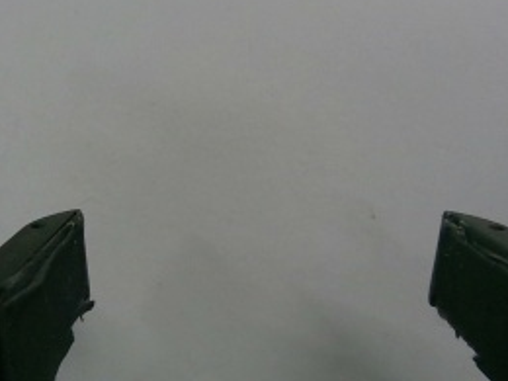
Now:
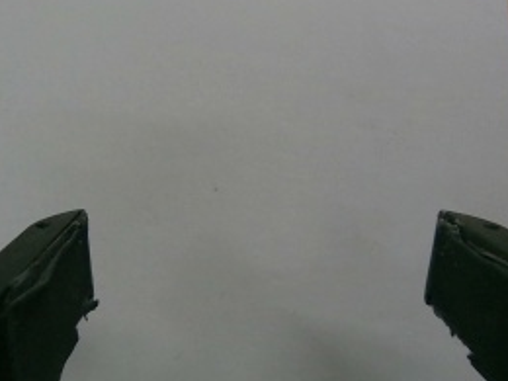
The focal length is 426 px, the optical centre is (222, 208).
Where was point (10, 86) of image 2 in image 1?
[157, 79]
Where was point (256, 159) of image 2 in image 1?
[413, 188]
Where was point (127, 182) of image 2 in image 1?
[280, 197]
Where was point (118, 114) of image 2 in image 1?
[267, 121]
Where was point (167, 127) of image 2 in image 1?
[318, 142]
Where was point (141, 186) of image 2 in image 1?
[294, 203]
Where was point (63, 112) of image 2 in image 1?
[211, 112]
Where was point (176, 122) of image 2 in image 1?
[328, 137]
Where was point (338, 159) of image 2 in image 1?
[500, 199]
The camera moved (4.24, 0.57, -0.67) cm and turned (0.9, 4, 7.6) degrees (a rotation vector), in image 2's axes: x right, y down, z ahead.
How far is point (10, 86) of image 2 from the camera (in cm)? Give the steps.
Same point in image 1: (157, 79)
Lens distortion: small
With the camera's turn undone = (157, 79) rotated by (-0.9, -4, -7.6) degrees = (110, 96)
Shift in x = 110 - 10 = 100 px
Pixels from centre = 110 - 222 = -112 px
Depth = (focal length × move right - pixels from centre × move ahead) / shift = (426 × 4.24 - (-112) × (-0.67)) / 100 = (1806.24 - 75.04) / 100 = 1731.2 / 100 = 17.3 cm
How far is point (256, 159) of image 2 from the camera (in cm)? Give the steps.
Same point in image 1: (413, 188)
Lens distortion: small
With the camera's turn undone = (413, 188) rotated by (-0.9, -4, -7.6) degrees = (375, 173)
Shift in x = 375 - 256 = 119 px
Pixels from centre = 375 - 222 = 153 px
Depth = (focal length × move right - pixels from centre × move ahead) / shift = (426 × 4.24 - 153 × (-0.67)) / 119 = (1806.24 - (-102.51)) / 119 = 1908.75 / 119 = 16.0 cm
